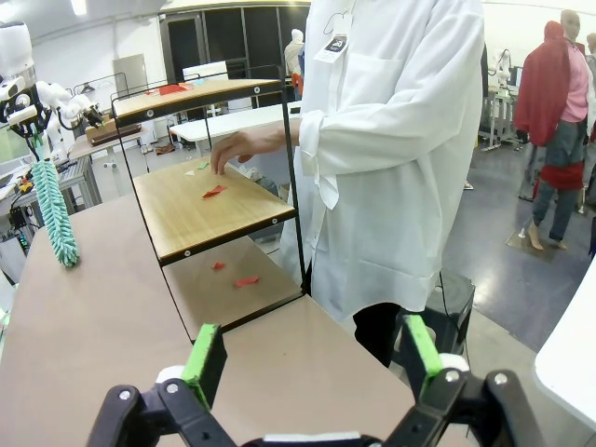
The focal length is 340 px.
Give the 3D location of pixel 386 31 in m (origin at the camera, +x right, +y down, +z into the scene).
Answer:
(0.131, -0.294, 0.421)

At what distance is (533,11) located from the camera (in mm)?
3164

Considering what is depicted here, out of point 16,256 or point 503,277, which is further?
point 16,256

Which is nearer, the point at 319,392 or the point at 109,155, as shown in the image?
the point at 319,392

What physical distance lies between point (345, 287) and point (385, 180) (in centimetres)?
20.2

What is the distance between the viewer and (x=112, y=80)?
15.417ft

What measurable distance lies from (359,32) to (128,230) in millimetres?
742

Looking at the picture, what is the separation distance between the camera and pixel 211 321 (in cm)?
52.1

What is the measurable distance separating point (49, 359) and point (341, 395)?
492 millimetres

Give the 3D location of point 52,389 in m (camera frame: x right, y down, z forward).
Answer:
(-0.390, 0.252, 0.386)

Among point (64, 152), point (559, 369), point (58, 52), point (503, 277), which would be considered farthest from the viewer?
point (58, 52)

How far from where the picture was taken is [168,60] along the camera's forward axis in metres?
5.108

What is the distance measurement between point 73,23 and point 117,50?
3.301 feet

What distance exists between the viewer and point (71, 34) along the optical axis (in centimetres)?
390.6

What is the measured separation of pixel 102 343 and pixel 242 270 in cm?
29.7

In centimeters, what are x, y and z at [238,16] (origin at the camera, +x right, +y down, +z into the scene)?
(-114.2, -413.6, 547.7)

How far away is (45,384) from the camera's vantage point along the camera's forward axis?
39.3cm

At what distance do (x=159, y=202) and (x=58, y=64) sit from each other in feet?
18.792

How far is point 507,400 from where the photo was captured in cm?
7.4

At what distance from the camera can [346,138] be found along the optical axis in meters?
0.407

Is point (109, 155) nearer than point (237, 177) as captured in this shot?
No

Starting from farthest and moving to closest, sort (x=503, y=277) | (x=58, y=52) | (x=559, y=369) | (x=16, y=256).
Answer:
(x=58, y=52) → (x=16, y=256) → (x=503, y=277) → (x=559, y=369)

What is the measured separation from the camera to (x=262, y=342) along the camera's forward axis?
47.6cm
